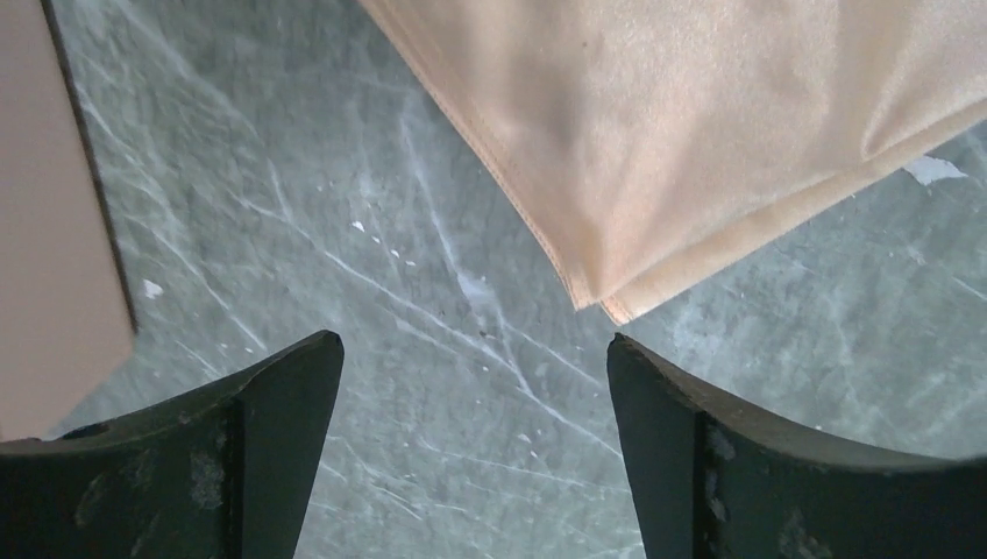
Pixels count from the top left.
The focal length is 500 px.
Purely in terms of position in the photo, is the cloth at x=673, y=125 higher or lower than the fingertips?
higher
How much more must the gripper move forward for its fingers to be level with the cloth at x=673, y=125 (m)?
approx. 0.087 m
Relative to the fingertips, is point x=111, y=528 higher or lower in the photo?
lower
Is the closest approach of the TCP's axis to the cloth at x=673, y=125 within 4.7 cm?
nope
